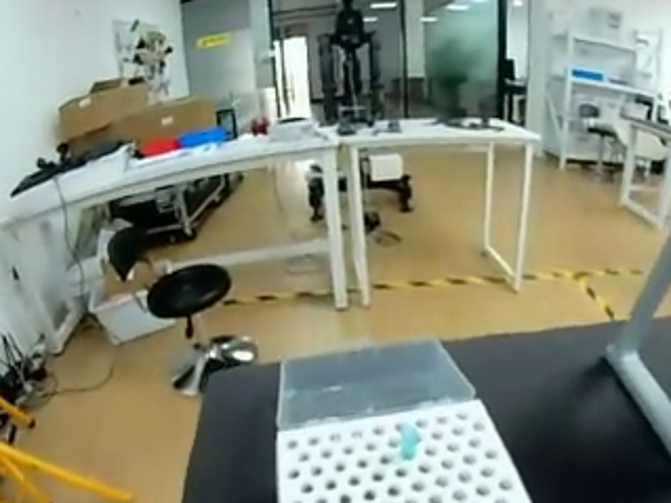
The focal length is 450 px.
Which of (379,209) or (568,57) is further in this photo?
(568,57)

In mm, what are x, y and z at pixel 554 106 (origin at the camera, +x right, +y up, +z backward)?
(2161, 1649, -4129)

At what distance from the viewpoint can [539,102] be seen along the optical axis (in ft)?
14.348

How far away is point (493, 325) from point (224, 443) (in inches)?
62.63

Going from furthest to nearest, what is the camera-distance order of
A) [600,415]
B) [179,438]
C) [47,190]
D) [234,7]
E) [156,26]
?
[234,7] → [156,26] → [47,190] → [179,438] → [600,415]

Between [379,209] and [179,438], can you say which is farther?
[379,209]

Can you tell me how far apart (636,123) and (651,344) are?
10.499 ft

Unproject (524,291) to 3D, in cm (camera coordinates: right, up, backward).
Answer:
(87.7, -16.1, -195.2)

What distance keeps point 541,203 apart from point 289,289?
6.667 ft

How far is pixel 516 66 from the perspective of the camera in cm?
525.3

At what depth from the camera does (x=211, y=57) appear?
5282mm

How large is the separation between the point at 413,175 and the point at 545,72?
2.010 m

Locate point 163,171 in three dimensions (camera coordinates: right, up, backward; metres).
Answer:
(-0.645, 0.329, -1.588)

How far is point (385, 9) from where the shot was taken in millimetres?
5080

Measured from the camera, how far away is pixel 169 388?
5.194 feet

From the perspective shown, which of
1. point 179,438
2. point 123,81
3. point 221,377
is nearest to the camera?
point 221,377

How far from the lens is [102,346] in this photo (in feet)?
6.342

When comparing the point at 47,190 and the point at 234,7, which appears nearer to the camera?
the point at 47,190

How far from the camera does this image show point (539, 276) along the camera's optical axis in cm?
207.4

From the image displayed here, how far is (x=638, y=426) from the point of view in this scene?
0.943 feet

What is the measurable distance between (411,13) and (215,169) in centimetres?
461.7

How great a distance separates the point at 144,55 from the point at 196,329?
11.274ft

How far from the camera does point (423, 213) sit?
9.737 feet
